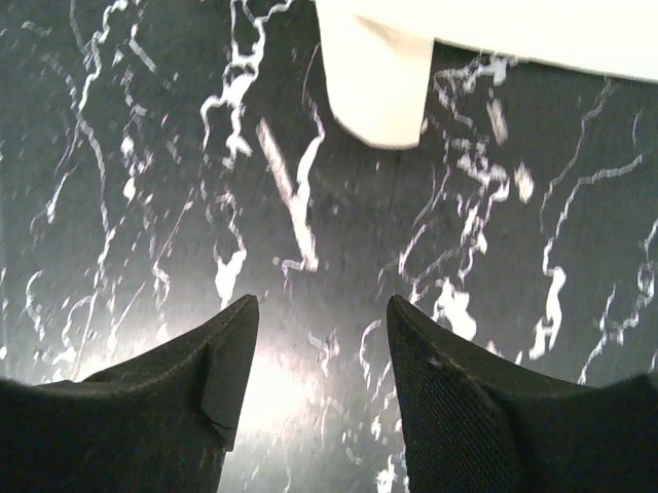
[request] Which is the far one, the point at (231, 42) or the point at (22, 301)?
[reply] The point at (22, 301)
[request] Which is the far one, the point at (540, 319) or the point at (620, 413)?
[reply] The point at (540, 319)
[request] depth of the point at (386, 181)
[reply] 21 centimeters
